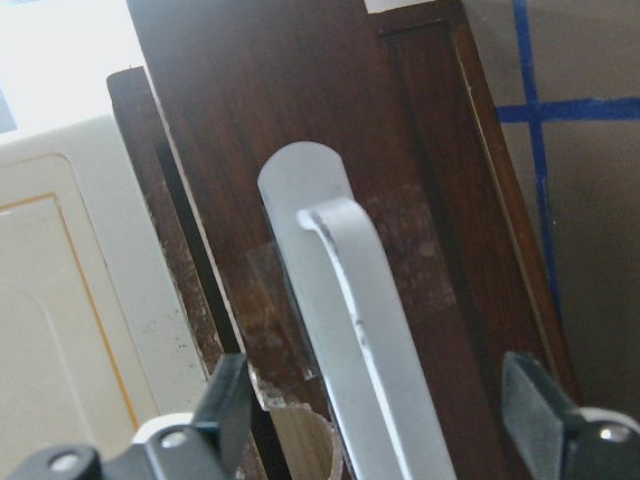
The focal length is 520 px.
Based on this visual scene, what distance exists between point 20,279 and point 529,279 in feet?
0.93

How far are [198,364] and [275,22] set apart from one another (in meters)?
0.19

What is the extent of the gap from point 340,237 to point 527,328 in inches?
8.31

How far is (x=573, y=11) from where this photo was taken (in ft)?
0.77

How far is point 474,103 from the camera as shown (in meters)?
0.31

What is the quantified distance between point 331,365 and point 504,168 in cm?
17.8

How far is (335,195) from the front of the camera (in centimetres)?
19.6

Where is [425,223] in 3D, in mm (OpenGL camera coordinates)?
(46, 7, -226)

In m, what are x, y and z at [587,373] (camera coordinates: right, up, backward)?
(0.159, -0.079, -0.305)

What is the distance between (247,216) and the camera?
0.19m

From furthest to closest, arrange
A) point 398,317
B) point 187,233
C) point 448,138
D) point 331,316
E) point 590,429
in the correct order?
point 448,138
point 187,233
point 331,316
point 398,317
point 590,429

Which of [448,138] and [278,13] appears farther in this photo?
[448,138]

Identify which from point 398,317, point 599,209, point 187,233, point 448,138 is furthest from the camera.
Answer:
point 448,138

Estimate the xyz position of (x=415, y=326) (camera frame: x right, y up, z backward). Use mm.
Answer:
(45, -40, -245)

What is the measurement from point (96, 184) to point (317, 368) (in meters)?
0.16

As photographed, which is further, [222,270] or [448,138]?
[448,138]

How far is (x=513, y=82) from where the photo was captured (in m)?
0.28

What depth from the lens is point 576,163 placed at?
0.860 ft

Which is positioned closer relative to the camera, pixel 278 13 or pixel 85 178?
pixel 278 13

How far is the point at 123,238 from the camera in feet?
0.92

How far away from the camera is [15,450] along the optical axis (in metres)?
0.27

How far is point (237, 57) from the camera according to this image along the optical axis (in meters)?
0.19

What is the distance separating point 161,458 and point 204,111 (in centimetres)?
12.5
